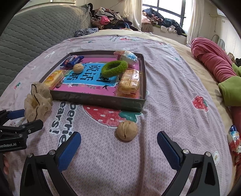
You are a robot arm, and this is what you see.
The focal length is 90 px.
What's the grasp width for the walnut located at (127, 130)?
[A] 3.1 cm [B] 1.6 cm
[A] 3.1 cm
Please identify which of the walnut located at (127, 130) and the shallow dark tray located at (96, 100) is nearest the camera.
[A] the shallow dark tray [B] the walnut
[B] the walnut
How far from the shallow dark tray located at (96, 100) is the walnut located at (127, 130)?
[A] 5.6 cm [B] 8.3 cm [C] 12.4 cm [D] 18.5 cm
[B] 8.3 cm
